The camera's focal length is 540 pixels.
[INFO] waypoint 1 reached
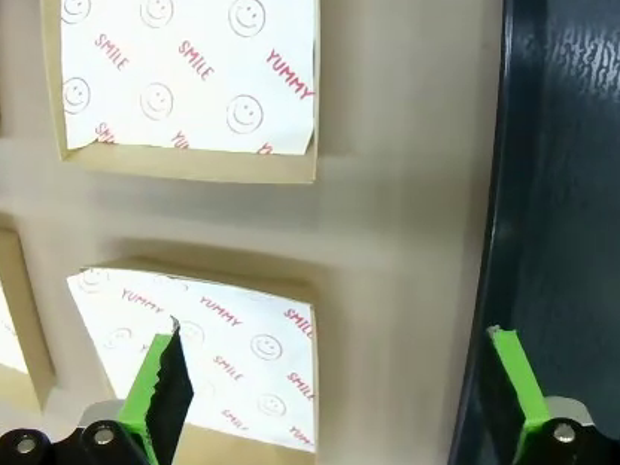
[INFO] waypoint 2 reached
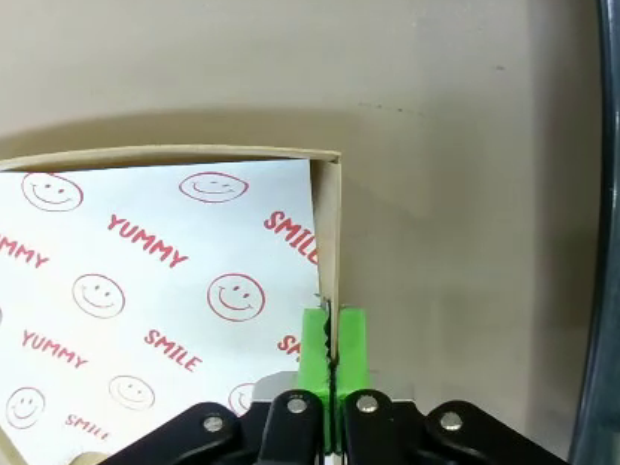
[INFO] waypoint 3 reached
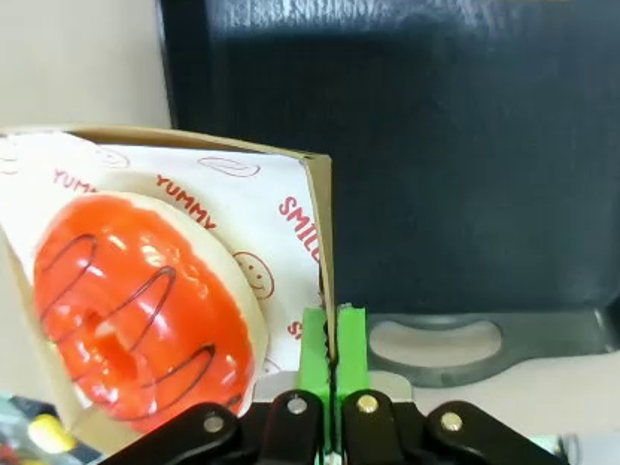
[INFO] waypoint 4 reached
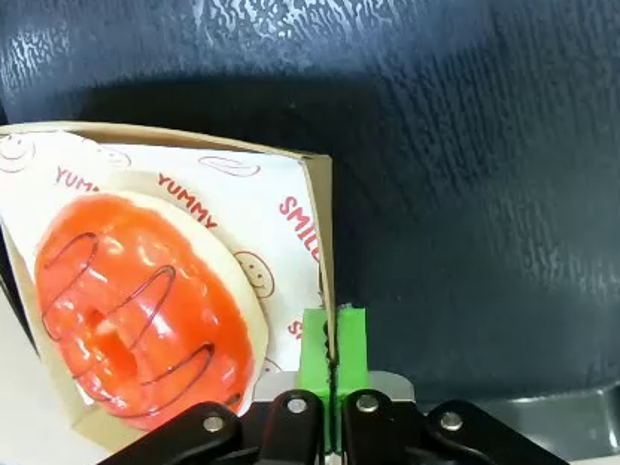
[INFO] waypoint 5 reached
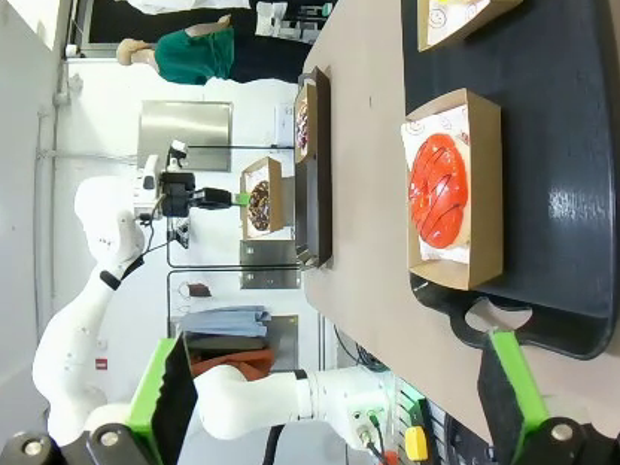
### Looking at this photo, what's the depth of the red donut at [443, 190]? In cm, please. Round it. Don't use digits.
Forty centimetres.

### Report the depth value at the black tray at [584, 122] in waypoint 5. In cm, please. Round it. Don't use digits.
Twenty-eight centimetres.

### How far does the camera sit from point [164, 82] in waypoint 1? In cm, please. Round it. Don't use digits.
Twenty-four centimetres.

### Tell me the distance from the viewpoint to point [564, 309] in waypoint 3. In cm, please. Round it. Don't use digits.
Thirty-two centimetres.

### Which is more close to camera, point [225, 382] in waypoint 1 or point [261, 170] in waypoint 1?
Point [261, 170] in waypoint 1.

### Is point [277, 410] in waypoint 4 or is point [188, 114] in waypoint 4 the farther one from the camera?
Point [188, 114] in waypoint 4.

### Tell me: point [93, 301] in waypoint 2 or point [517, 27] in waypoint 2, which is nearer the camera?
Point [517, 27] in waypoint 2.

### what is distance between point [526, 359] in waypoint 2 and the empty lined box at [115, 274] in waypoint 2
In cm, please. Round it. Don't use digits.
Thirteen centimetres.

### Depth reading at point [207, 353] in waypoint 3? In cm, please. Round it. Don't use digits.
Fourteen centimetres.

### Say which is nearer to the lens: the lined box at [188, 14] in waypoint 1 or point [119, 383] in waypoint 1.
The lined box at [188, 14] in waypoint 1.

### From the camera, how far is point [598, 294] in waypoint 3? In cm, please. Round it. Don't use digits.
Thirty-one centimetres.

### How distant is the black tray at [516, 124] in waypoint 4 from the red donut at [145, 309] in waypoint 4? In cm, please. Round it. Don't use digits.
Twelve centimetres.

